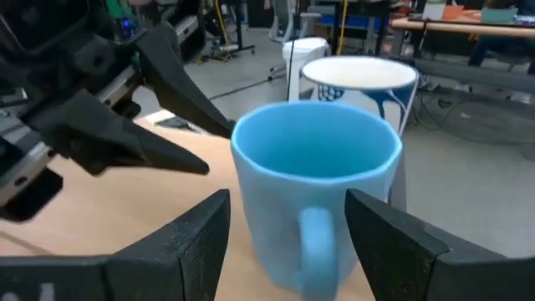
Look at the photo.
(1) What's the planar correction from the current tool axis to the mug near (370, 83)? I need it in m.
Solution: right 0.058; up 0.036
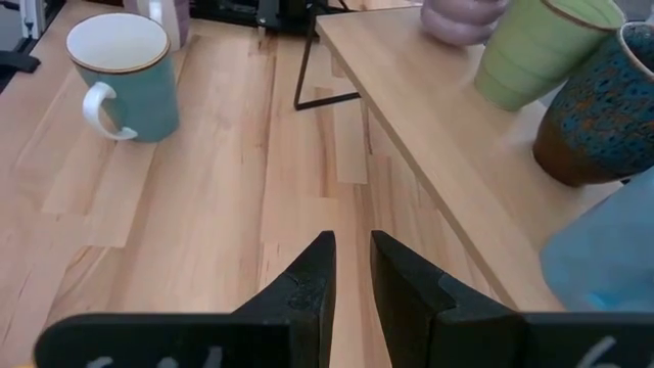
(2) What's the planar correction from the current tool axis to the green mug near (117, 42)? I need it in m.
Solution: left 0.222; up 0.075
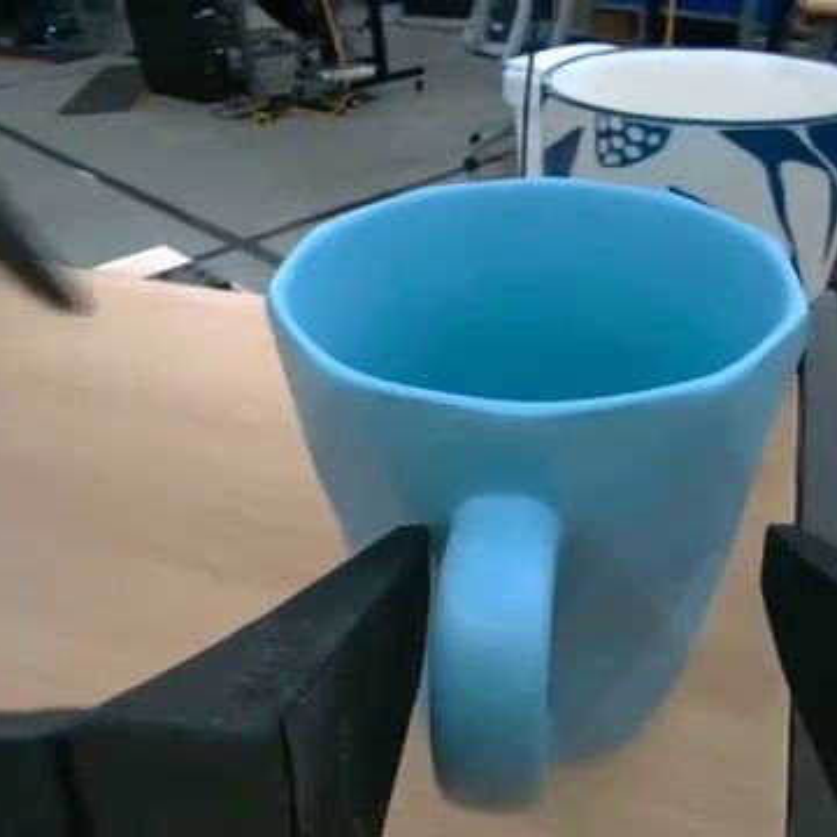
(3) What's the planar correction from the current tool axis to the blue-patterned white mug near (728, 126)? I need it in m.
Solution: right 0.031; up 0.059
